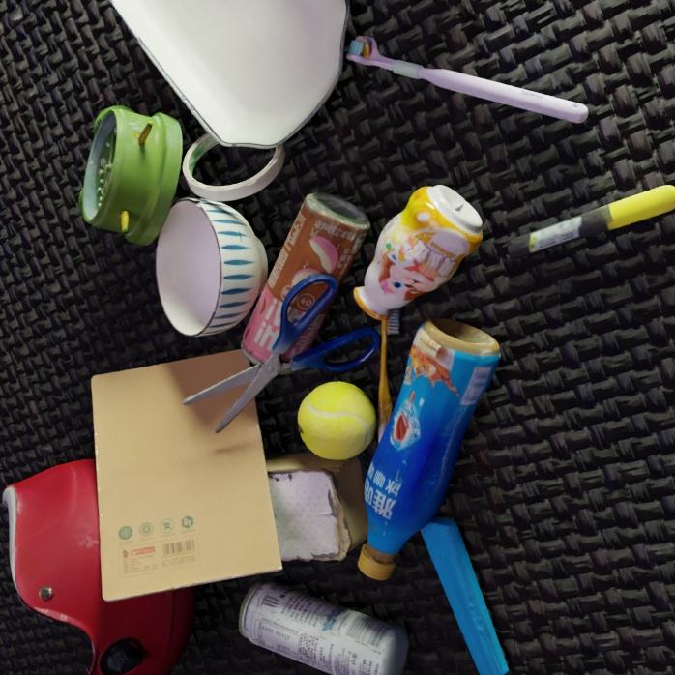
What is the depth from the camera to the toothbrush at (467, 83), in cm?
65.2
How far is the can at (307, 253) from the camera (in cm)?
73.3
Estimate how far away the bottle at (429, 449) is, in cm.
70.0
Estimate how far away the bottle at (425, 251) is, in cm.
67.4
